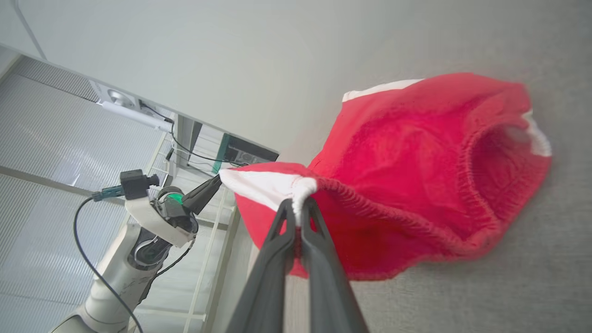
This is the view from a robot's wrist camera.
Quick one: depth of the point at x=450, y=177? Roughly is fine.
17 cm
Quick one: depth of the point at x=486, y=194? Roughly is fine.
16 cm
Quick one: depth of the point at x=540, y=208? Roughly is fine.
13 cm
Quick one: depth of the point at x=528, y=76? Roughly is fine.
17 cm
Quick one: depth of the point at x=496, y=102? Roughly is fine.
17 cm
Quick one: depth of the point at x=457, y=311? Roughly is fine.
16 cm
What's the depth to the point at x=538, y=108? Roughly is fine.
15 cm
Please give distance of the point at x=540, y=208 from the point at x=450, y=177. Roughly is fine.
5 cm
